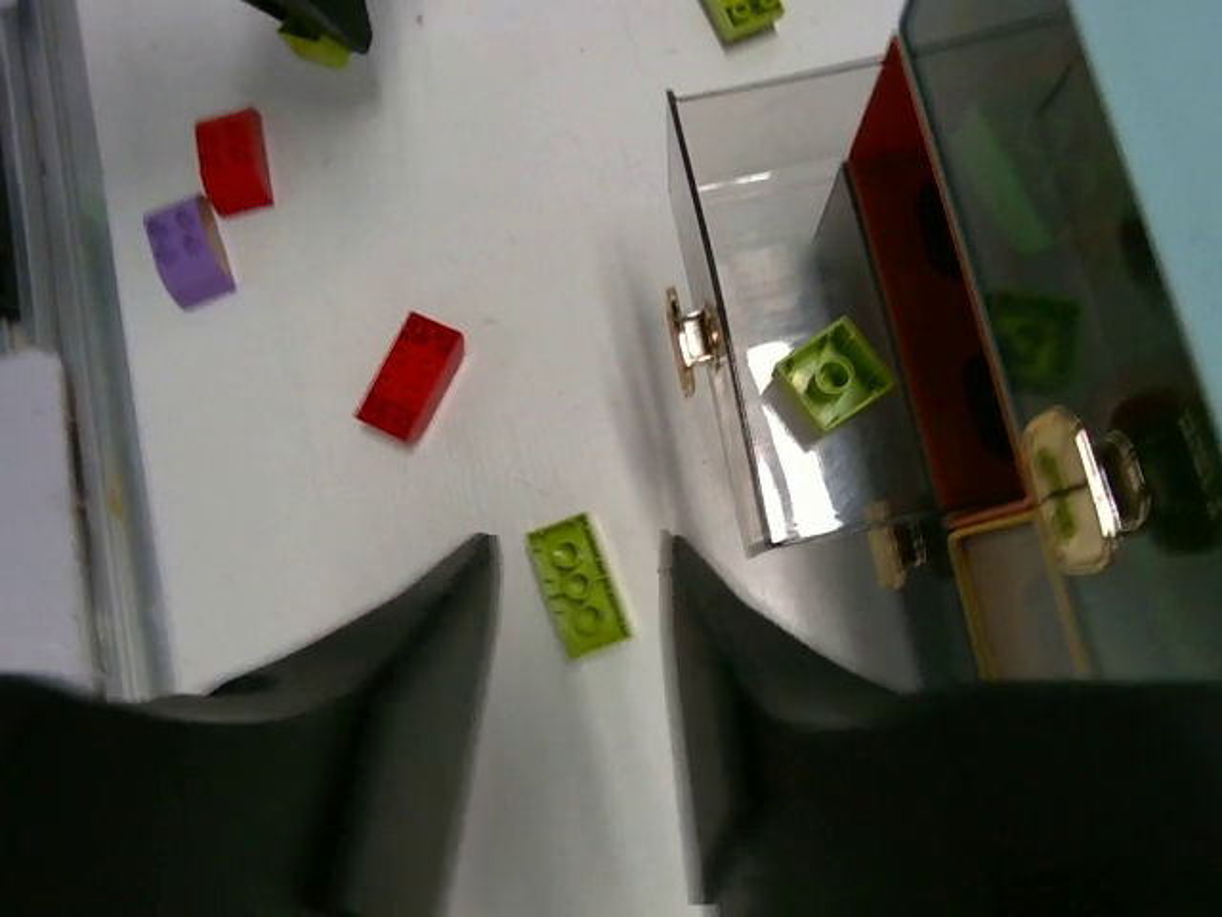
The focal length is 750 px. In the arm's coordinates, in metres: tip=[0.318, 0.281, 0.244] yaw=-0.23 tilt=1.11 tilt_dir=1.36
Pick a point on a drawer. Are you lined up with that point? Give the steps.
Drawer: pixel (1075, 304)
Going straight down, the gripper lands at: (619, 603)
Error right in the picture ≈ 0.120 m
Error up in the picture ≈ 0.064 m
Picture right, in the arm's axes = (cos(yaw), sin(yaw)) = (cos(-0.23), sin(-0.23)) = (0.974, -0.228)
Picture up, in the arm's axes = (-sin(yaw), cos(yaw)) = (0.228, 0.974)
Move = error right * picture right + error up * picture up = 0.120 * (0.974, -0.228) + 0.064 * (0.228, 0.974) = (0.131, 0.035) m
New position = tip + move = (0.318, 0.281) + (0.131, 0.035) = (0.449, 0.316) m
Distance to move = sqrt(0.131^2 + 0.035^2) = 0.136 m
Lined up (within 0.02 m)? 0.136 >= 0.02, so no
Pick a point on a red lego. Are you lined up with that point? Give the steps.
Red lego: pixel (401, 402)
Going straight down, the gripper lands at: (619, 603)
Error right in the picture ≈ -0.111 m
Error up in the picture ≈ 0.100 m
Picture right, in the arm's axes = (cos(yaw), sin(yaw)) = (cos(-0.23), sin(-0.23)) = (0.974, -0.228)
Picture up, in the arm's axes = (-sin(yaw), cos(yaw)) = (0.228, 0.974)
Move = error right * picture right + error up * picture up = -0.111 * (0.974, -0.228) + 0.100 * (0.228, 0.974) = (-0.085, 0.123) m
New position = tip + move = (0.318, 0.281) + (-0.085, 0.123) = (0.233, 0.404) m
Distance to move = sqrt((-0.085)^2 + 0.123^2) = 0.150 m
Lined up (within 0.02 m)? 0.150 >= 0.02, so no
